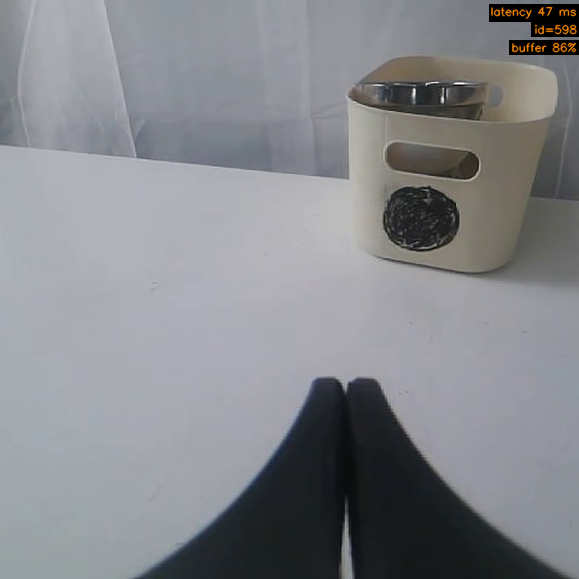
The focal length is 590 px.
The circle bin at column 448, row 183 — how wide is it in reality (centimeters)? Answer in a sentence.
It measures about 18.0 cm.
